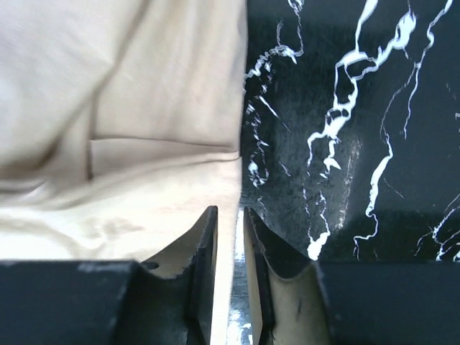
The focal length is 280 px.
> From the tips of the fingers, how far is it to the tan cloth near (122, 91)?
Roughly 10.7 cm.
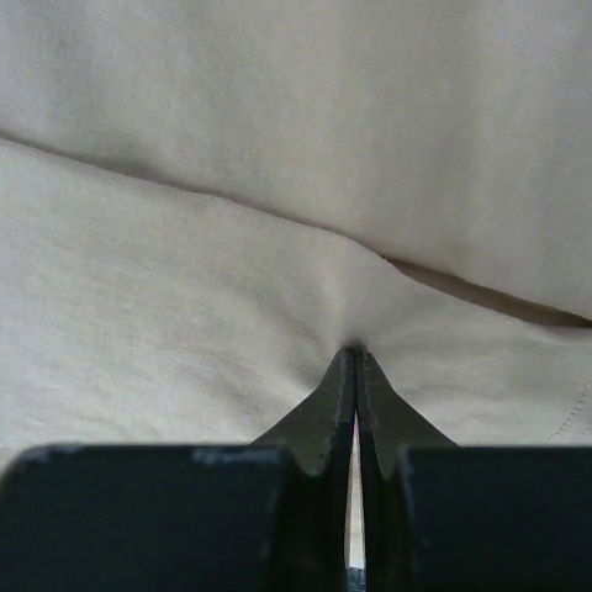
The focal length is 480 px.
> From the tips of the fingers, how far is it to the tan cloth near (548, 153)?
Roughly 8.2 cm.
